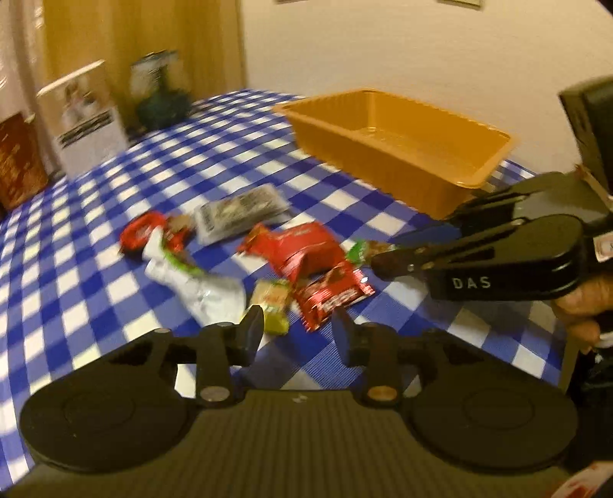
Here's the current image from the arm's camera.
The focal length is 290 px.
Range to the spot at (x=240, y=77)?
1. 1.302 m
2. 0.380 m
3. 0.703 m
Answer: 3. 0.703 m
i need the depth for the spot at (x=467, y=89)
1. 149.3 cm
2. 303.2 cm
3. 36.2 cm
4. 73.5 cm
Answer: 3. 36.2 cm
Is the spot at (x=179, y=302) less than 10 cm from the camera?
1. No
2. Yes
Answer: 1. No
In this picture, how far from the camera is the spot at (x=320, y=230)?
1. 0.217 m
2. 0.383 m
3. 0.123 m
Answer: 1. 0.217 m
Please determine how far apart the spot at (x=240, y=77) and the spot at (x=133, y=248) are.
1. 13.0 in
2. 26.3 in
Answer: 2. 26.3 in
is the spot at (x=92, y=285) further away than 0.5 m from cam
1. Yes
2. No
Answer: 2. No
